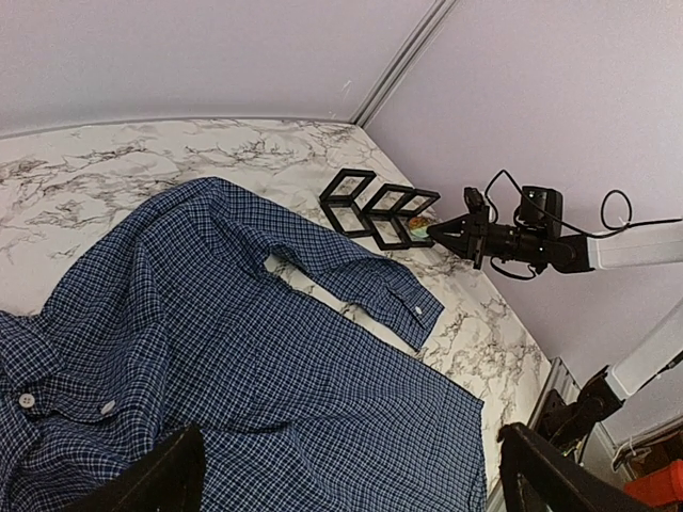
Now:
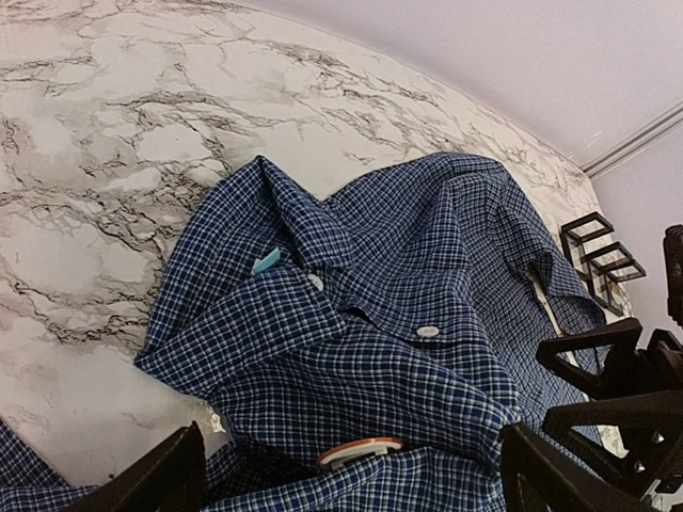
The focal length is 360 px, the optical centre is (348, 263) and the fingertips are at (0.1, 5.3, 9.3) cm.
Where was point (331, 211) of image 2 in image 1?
[36, 325]
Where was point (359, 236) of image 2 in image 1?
[70, 332]
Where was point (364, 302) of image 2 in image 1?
[72, 396]
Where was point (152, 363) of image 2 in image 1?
out of view
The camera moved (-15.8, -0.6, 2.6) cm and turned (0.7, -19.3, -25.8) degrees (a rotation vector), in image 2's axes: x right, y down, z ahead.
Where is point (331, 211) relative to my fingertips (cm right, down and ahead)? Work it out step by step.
Match in image 1: (36, 325)
Lens distortion: too large to triangulate
Estimated depth: about 25.6 cm
Right of the camera = (x - centre x) * depth / focal length = (331 - 348) * 25.6 / 360 = -1.2 cm
Down from the camera = (y - centre y) * depth / focal length = (211 - 263) * 25.6 / 360 = -3.7 cm
Offset = (right, down, depth) - fingertips = (-1.2, -3.7, 25.6) - (0.1, 5.3, 9.3) = (-1.3, -9.0, 16.3) cm
Would closing now pinch that exact spot? no
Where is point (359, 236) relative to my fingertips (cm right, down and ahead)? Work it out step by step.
Match in image 1: (70, 332)
Lens distortion: too large to triangulate
Estimated depth: about 28.1 cm
Right of the camera = (x - centre x) * depth / focal length = (359 - 348) * 28.1 / 360 = 0.9 cm
Down from the camera = (y - centre y) * depth / focal length = (236 - 263) * 28.1 / 360 = -2.1 cm
Offset = (right, down, depth) - fingertips = (0.9, -2.1, 28.1) - (0.1, 5.3, 9.3) = (0.8, -7.4, 18.8) cm
Would closing now pinch that exact spot? no
